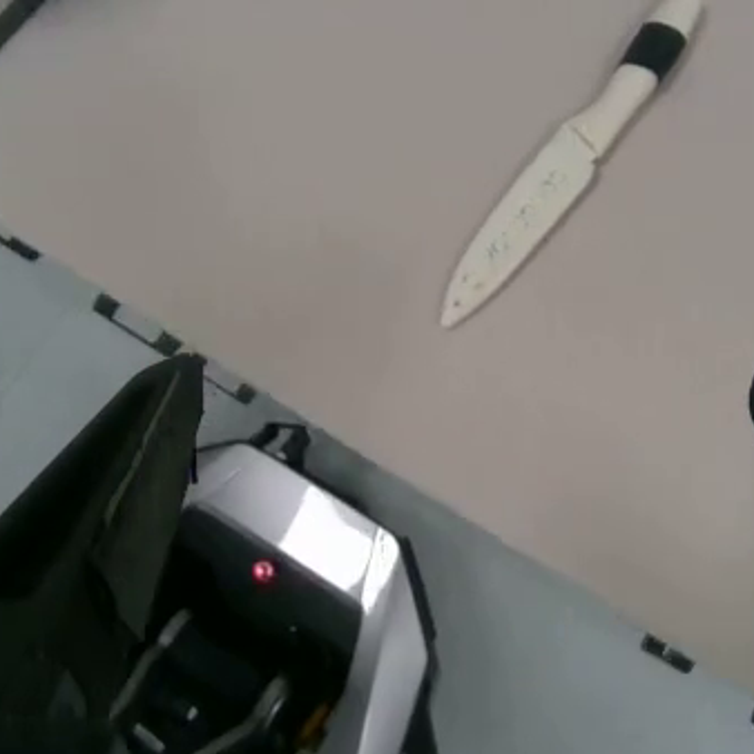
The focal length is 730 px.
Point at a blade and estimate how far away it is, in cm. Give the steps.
Pixel: (552, 181)
Edge pixels: (441, 315), (584, 144)
Size in pixels = sqrt((584 - 441)^2 + (315 - 144)^2) = 223 px
True size: about 11.2 cm
Depth = focal length * true size / size in pixels = 730 * 11.2 / 223 = 36.7 cm
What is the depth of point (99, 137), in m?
0.38
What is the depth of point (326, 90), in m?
0.38
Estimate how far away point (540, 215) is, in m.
0.35
